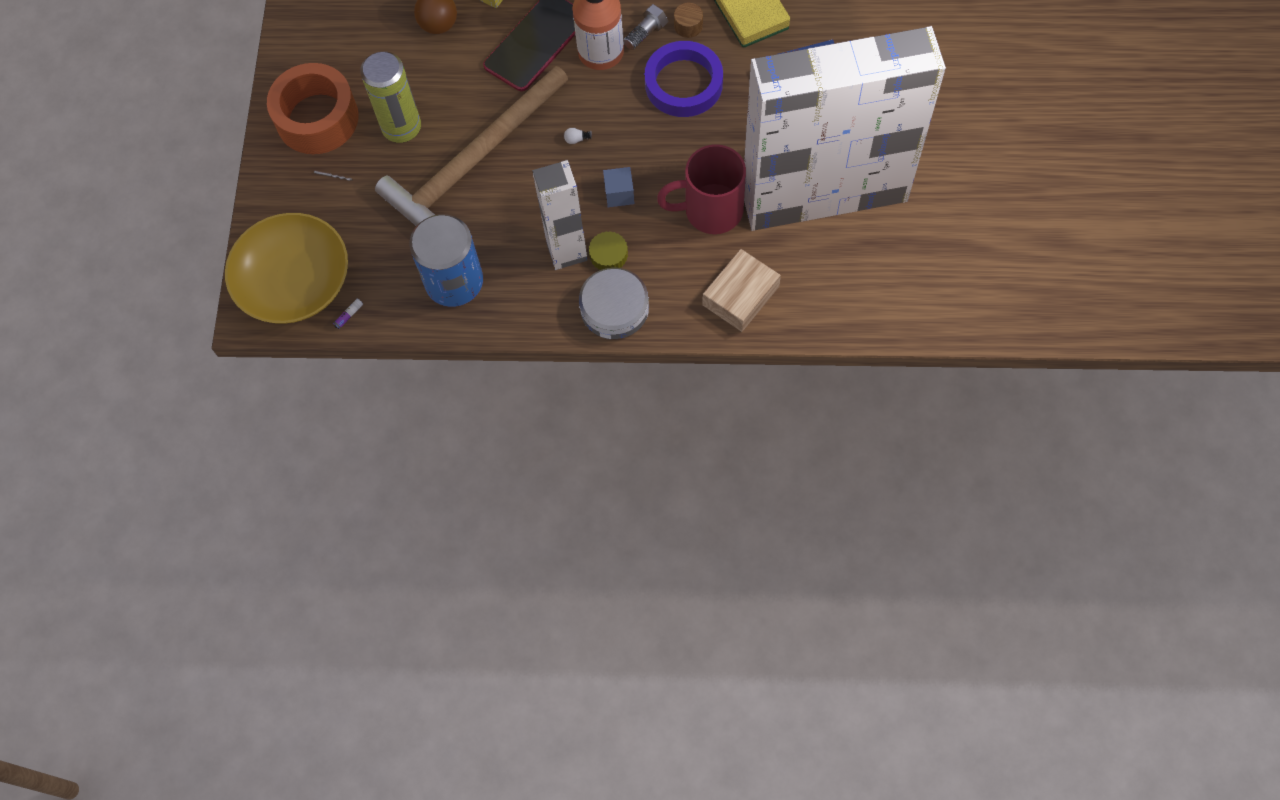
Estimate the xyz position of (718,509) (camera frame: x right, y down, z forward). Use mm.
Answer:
(134, 187, 2400)

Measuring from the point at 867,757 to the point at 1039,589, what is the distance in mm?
404

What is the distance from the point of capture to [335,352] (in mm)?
1750

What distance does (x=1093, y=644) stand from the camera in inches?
90.27

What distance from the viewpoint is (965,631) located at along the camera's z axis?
2.308m

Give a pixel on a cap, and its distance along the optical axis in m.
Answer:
(608, 250), 1.761 m

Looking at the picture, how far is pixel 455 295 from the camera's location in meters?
1.726

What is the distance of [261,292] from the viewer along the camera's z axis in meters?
1.770

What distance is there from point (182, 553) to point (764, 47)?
1.306m

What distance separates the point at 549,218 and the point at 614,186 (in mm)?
154

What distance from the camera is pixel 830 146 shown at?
5.345 ft

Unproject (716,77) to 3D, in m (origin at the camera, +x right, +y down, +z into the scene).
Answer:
(0.100, -0.422, 1.843)

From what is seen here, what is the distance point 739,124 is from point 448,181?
386 mm

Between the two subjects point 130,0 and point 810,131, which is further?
point 130,0

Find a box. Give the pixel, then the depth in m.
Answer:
[838,126], 1.592 m

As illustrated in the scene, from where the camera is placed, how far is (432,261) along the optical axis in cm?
165.9

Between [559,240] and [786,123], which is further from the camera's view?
[559,240]

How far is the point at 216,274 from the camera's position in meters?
2.601

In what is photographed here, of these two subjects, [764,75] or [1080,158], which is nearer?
[764,75]
